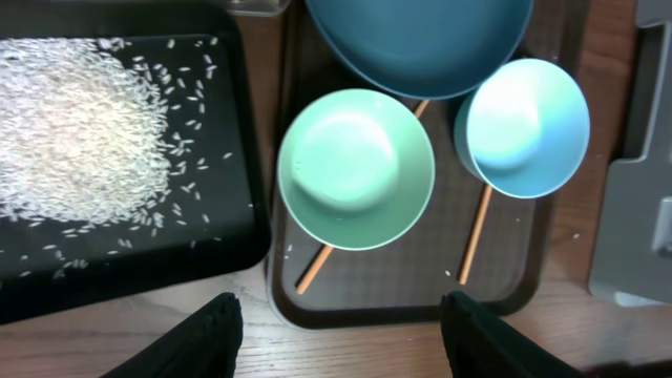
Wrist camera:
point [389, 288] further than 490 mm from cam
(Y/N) N
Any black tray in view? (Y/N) Y
